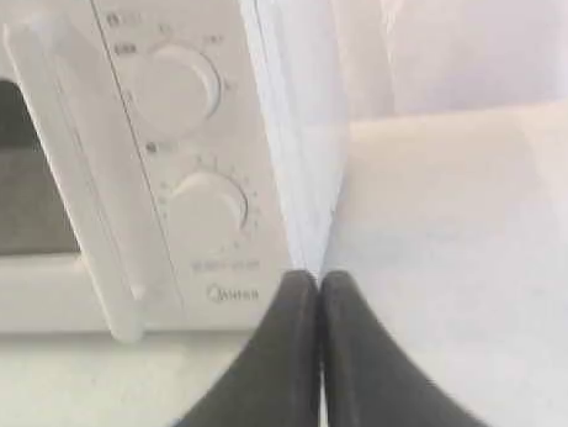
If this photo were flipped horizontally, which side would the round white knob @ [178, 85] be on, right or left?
right
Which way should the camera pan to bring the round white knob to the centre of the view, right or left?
left
